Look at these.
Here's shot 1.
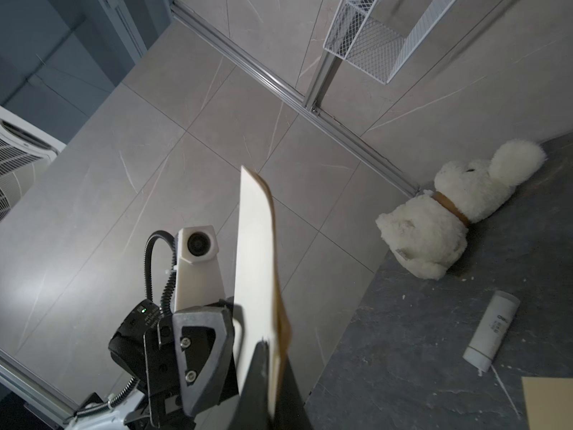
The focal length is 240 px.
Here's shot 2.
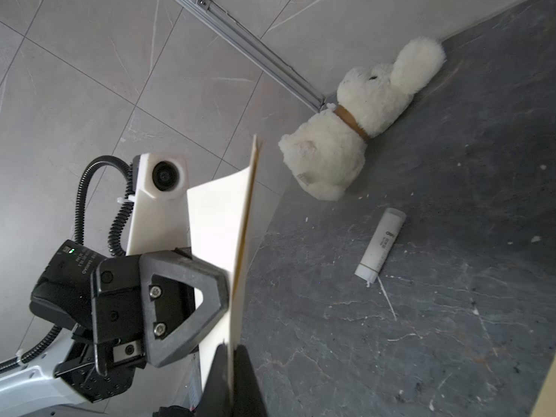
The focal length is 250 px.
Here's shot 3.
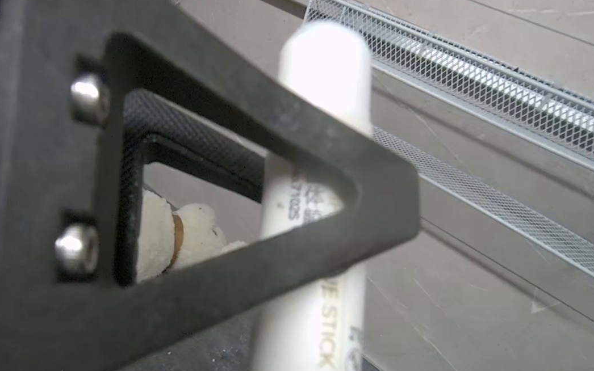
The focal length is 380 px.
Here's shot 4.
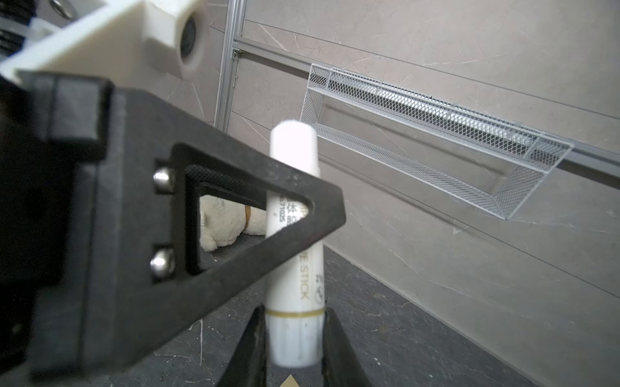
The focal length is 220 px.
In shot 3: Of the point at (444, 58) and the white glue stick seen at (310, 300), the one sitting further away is the point at (444, 58).
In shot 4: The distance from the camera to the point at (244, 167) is 7.3 centimeters.
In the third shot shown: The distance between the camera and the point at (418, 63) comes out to 54.4 centimeters.
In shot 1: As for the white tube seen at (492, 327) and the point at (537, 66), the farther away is the point at (537, 66).
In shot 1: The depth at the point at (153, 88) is 73.8 centimeters.
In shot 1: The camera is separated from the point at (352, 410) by 46.7 centimeters.
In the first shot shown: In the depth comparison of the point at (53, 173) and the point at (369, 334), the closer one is the point at (369, 334).
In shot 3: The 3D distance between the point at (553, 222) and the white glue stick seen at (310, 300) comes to 53.6 centimeters.
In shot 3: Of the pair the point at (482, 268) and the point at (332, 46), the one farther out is the point at (482, 268).
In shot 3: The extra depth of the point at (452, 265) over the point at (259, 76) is 50.8 centimeters.
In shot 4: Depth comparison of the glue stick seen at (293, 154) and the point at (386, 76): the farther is the point at (386, 76).
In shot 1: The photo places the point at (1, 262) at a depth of 60.5 centimeters.
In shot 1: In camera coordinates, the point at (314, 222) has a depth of 76.5 centimeters.
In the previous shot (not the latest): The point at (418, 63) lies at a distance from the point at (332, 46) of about 49.0 centimeters.
